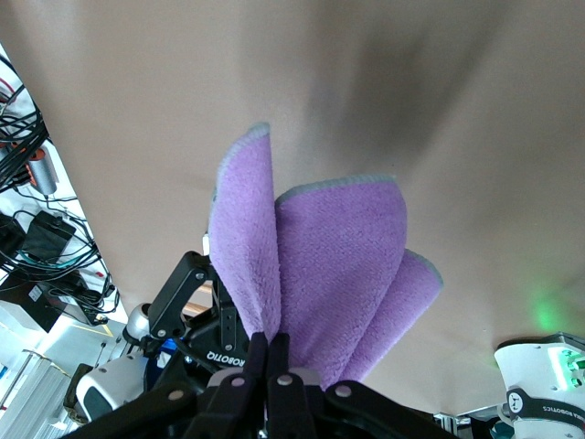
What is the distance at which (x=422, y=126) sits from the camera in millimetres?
396

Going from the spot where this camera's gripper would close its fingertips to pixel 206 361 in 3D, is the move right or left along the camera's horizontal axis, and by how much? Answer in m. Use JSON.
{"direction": "left", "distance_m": 0.064}

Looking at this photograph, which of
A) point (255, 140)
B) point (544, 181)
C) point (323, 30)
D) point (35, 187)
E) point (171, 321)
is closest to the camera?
point (255, 140)

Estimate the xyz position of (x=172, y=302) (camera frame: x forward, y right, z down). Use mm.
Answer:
(317, -110, 73)

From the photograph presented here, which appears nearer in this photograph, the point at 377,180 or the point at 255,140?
the point at 255,140

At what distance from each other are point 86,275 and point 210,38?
82.1 cm

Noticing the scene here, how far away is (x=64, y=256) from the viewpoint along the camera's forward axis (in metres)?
0.868

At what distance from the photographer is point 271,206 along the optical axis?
17.3 cm

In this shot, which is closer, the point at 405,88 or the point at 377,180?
the point at 377,180

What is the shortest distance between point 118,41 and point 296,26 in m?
0.216

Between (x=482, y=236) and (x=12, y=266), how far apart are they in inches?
42.27

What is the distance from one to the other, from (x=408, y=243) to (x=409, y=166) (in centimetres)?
15.2

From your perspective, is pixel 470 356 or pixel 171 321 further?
pixel 470 356

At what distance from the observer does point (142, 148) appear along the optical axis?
531 mm

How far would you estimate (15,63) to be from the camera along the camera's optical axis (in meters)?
0.467

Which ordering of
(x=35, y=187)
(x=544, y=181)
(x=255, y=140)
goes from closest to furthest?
(x=255, y=140)
(x=544, y=181)
(x=35, y=187)

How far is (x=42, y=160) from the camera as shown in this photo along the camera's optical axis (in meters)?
0.619

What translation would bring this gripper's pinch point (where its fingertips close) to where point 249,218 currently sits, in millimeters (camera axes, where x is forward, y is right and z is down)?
(0, -10, -61)

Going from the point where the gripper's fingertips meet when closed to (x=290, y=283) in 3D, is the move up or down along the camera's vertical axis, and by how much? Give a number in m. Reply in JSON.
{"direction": "up", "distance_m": 0.028}

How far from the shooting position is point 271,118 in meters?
0.438

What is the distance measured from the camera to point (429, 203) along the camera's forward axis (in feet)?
1.564

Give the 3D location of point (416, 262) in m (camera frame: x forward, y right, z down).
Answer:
(0.206, 0.071, 0.024)

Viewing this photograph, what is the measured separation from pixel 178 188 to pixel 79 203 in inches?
9.89

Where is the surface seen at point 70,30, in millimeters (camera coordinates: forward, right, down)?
(411, -263, -223)

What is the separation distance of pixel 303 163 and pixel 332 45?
0.524ft

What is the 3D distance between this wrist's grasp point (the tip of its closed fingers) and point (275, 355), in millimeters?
28

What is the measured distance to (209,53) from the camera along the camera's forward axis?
1.290 ft
